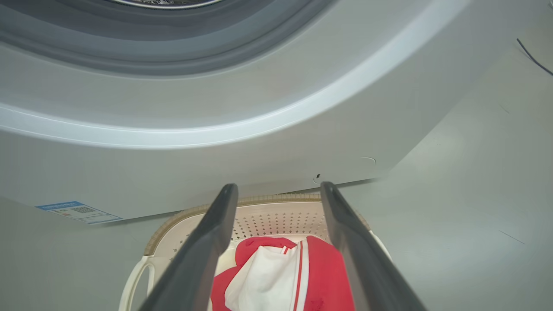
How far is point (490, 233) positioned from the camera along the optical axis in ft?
1.564

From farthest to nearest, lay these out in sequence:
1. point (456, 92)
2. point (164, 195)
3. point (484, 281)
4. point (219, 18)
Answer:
point (484, 281)
point (164, 195)
point (456, 92)
point (219, 18)

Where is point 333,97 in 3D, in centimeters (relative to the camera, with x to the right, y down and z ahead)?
(5.6, -6.6, 20.8)

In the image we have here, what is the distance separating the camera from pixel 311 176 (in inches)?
13.04

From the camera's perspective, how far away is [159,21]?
0.157m

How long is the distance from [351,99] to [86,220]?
0.446 metres

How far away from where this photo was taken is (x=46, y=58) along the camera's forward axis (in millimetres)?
143

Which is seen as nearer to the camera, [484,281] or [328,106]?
[328,106]

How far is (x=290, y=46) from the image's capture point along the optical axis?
178 mm

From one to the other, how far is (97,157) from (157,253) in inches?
5.08

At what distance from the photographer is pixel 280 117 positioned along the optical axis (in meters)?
0.224

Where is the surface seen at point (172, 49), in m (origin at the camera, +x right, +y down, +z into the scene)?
(-0.087, -0.097, 0.173)

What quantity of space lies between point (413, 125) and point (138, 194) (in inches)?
14.82

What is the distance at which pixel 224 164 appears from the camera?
0.259 meters

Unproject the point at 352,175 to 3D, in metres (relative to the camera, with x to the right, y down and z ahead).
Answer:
(0.131, 0.018, 0.363)

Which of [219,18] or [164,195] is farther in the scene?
[164,195]

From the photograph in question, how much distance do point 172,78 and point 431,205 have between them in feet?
1.867

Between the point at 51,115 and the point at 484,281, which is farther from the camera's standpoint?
the point at 484,281

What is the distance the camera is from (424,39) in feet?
0.537

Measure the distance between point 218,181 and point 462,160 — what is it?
2.132ft

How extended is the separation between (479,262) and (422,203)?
174 millimetres

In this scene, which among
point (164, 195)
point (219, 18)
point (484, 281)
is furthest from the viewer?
point (484, 281)

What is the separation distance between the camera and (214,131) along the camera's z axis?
0.227 meters
